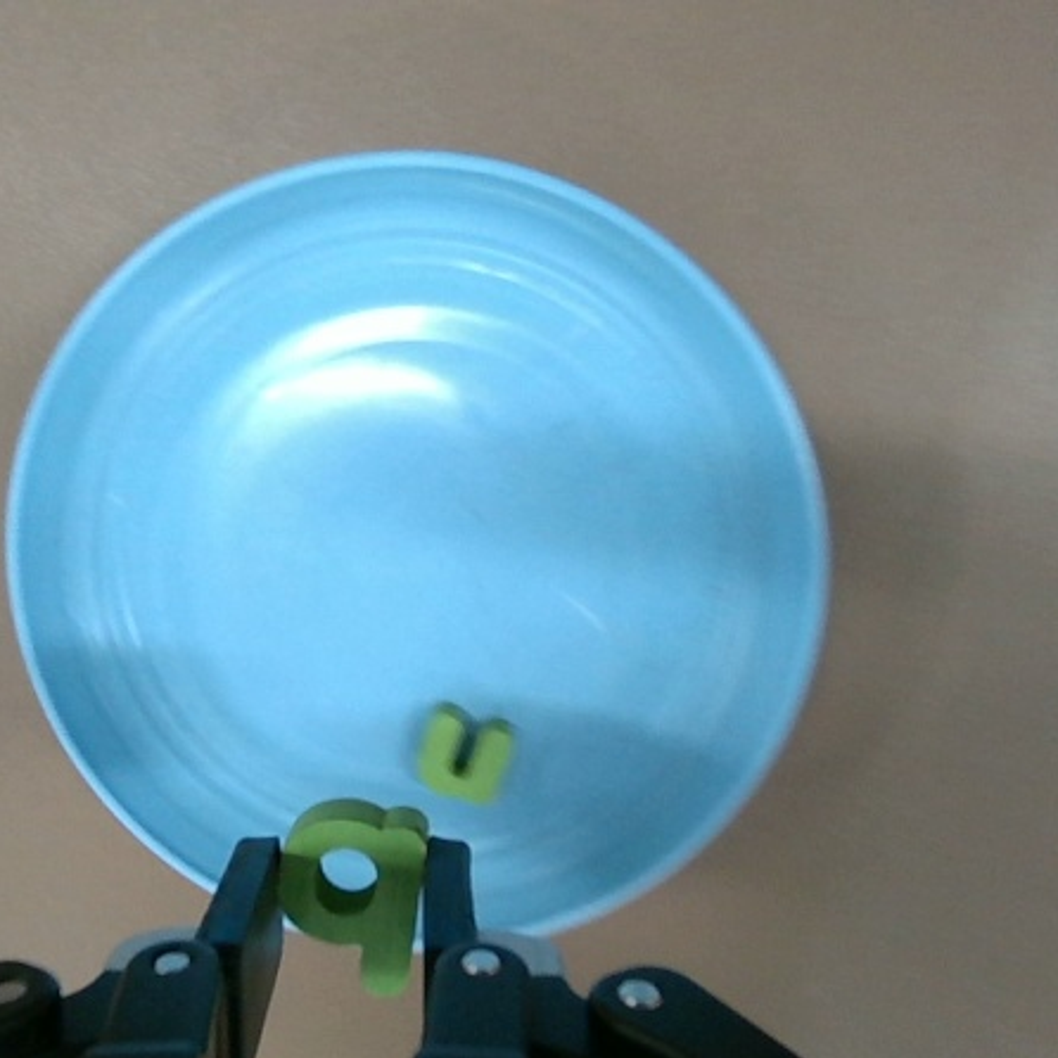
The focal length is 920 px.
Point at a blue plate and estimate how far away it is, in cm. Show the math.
Pixel: (406, 437)
Edge pixels: (16, 473), (823, 591)
Span in pixels = √((823 − 16)² + (591 − 473)²) = 816 px
Actual span ≈ 19.5 cm
Depth = focal length × actual span / span in pixels = 920 × 19.5 / 816 = 22.0 cm
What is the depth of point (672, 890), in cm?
26.4
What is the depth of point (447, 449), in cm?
23.6
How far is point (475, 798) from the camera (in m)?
0.250
